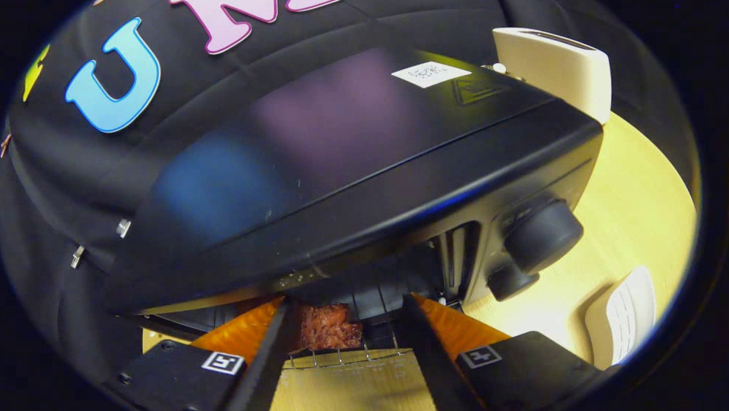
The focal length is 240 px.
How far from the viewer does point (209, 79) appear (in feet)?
1.28

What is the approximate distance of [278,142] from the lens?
119mm

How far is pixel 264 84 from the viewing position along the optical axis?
1.469 ft

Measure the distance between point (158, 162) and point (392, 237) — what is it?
27.19 inches

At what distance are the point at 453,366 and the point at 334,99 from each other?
162 mm

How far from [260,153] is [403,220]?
9.3cm

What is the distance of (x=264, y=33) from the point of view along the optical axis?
35.7 centimetres

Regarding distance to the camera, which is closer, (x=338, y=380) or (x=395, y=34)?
(x=338, y=380)

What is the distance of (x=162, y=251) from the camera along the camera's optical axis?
100mm

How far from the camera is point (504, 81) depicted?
0.09m

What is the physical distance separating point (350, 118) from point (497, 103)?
0.07m

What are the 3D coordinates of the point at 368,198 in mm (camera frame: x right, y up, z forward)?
(1, 2, 72)

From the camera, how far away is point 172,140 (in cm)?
44.6

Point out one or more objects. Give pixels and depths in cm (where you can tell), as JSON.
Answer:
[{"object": "wire rack", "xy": [344, 355]}, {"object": "toaster oven", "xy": [367, 171], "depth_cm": 8.0}, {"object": "desk", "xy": [640, 222]}, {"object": "food", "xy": [327, 327]}]

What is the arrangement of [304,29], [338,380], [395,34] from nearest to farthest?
[338,380]
[304,29]
[395,34]

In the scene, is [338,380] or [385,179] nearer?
[385,179]

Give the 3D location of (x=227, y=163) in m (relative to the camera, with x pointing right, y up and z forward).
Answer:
(-0.083, 0.029, 0.129)

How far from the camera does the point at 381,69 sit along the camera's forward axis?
0.468ft
